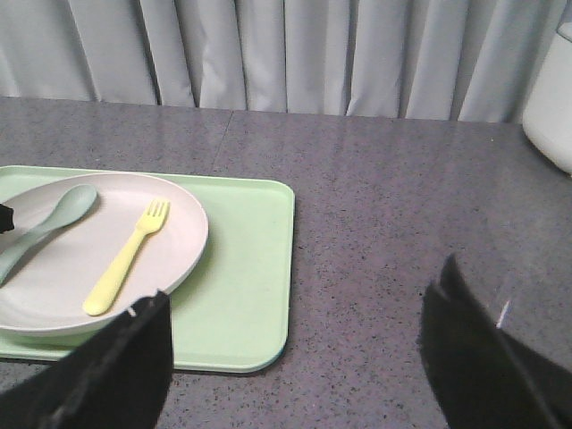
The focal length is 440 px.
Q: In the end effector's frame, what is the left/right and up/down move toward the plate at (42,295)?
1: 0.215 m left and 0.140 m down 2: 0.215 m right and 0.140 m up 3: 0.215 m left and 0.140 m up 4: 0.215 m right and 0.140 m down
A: 1: 0.215 m left and 0.140 m down
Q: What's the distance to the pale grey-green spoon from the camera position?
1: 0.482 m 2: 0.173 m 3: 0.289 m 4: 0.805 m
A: 1: 0.482 m
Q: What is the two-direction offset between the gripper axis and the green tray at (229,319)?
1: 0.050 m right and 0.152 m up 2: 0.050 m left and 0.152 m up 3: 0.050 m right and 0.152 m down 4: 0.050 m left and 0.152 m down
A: 4: 0.050 m left and 0.152 m down
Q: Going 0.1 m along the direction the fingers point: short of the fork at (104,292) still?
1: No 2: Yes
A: 2: Yes
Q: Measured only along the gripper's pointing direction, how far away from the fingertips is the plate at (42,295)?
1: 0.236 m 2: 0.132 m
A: 1: 0.236 m
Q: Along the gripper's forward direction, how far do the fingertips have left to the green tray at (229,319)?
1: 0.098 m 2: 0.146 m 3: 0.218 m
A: 3: 0.218 m
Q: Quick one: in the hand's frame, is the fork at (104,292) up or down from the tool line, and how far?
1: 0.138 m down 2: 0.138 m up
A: 1: 0.138 m down
